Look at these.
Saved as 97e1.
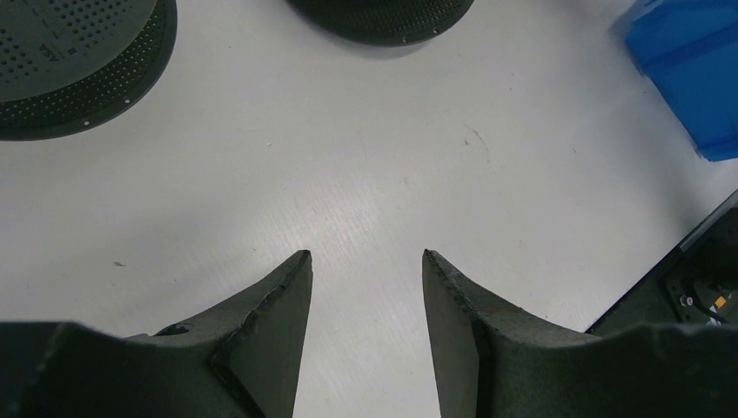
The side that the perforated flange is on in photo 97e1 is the left.
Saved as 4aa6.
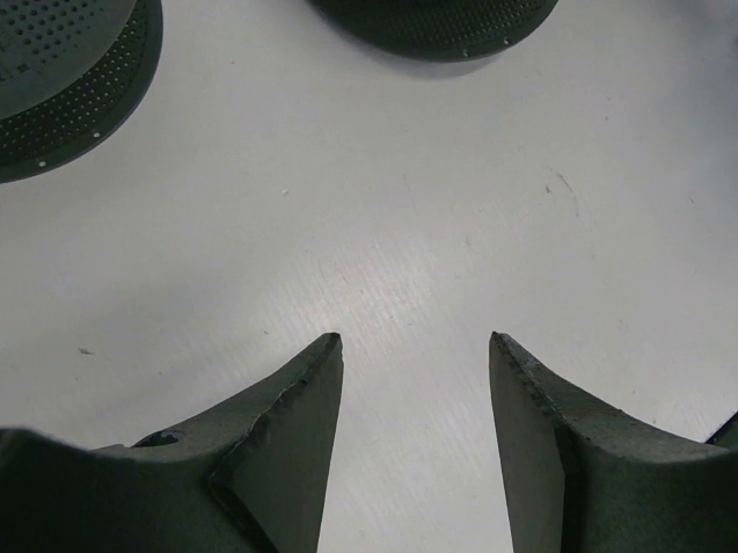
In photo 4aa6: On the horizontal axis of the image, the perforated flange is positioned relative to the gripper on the left.
